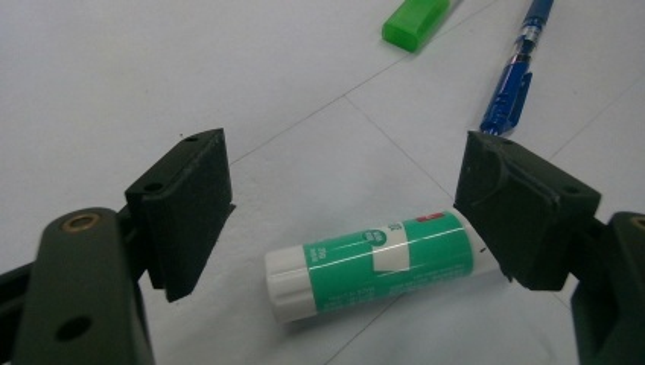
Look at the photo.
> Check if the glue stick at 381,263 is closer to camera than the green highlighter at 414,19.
Yes.
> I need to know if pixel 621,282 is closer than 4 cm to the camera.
No.
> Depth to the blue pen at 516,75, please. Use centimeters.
17.0 cm.
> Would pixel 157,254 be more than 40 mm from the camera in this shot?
Yes.
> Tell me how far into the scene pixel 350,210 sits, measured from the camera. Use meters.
0.147 m.
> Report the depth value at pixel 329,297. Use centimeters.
11.0 cm.
